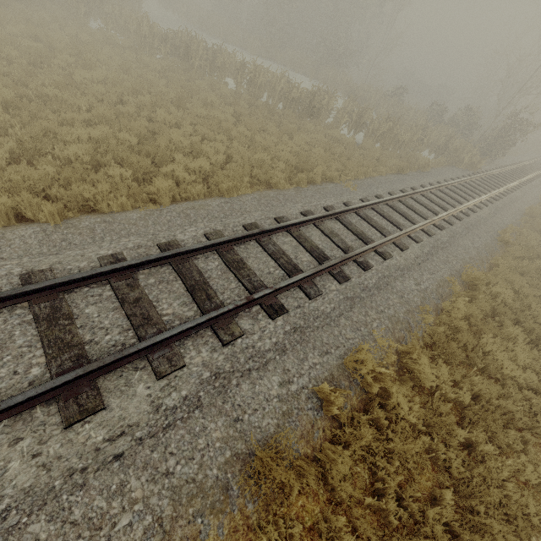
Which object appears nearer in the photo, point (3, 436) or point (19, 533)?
point (19, 533)

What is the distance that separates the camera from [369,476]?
13.8 feet

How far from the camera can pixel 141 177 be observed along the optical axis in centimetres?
745

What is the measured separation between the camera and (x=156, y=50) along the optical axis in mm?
18312

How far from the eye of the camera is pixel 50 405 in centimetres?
314

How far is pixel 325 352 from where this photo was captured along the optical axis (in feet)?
16.1

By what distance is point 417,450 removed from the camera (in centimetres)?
402

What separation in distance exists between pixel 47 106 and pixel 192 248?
8.26 meters

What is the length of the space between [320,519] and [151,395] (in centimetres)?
267

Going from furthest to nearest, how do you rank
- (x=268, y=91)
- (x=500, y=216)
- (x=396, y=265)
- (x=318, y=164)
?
(x=268, y=91)
(x=500, y=216)
(x=318, y=164)
(x=396, y=265)

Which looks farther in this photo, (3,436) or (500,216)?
(500,216)

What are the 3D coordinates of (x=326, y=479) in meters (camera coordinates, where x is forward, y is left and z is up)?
(3.97, -0.82, -3.07)

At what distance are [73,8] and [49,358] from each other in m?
25.6

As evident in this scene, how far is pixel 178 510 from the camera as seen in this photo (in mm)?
2986

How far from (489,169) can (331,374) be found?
23.7 m

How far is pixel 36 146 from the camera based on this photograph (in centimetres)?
724

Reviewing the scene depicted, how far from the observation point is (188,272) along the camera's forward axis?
5031 mm

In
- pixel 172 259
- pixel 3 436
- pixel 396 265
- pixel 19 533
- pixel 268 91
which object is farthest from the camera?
pixel 268 91

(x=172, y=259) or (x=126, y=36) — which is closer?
(x=172, y=259)

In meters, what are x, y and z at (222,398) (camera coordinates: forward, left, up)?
(3.88, 0.69, -1.84)

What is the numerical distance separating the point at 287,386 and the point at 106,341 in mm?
2757
